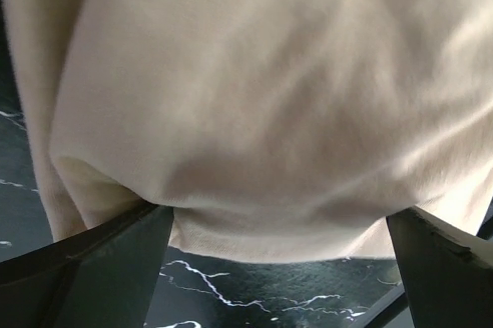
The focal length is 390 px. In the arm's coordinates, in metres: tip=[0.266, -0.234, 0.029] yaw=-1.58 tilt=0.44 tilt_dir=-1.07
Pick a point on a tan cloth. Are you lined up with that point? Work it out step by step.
Tan cloth: pixel (292, 77)
Spot straight below the gripper: (275, 206)
Error right in the image ≈ -0.004 m
Error up in the image ≈ 0.063 m
Image right, in the arm's axes = (cos(yaw), sin(yaw)) = (cos(-1.58), sin(-1.58)) = (-0.009, -1.000)
Image up, in the arm's axes = (-sin(yaw), cos(yaw)) = (1.000, -0.009)
Move = error right × image right + error up × image up = -0.004 × (-0.009, -1.000) + 0.063 × (1.000, -0.009) = (0.063, 0.003) m
Target = tip + move = (0.266, -0.234) + (0.063, 0.003) = (0.329, -0.231) m
Distance to move = √(0.063² + 0.003²) = 0.063 m
Lined up (within 0.02 m)? 0.063 ≥ 0.02, so no
